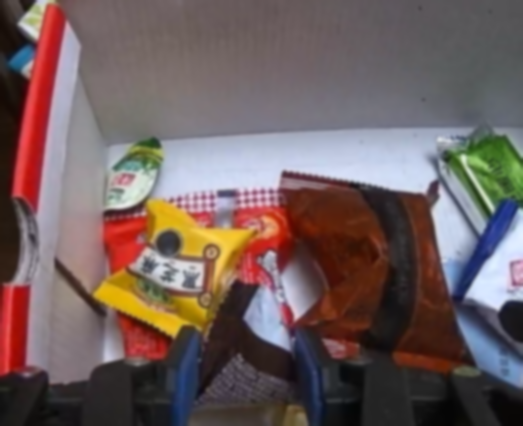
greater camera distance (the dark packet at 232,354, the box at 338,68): The box.
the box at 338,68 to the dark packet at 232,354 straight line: 0.156 m.
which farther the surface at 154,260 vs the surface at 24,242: The surface at 154,260.
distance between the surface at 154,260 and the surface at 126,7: 0.103 m.
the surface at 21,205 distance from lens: 0.140 m.
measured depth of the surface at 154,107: 0.244 m.
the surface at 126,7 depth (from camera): 0.187 m.
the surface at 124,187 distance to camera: 0.237 m.
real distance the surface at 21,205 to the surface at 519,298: 0.207 m.
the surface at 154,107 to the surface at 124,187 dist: 0.043 m.
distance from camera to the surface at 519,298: 0.204 m.
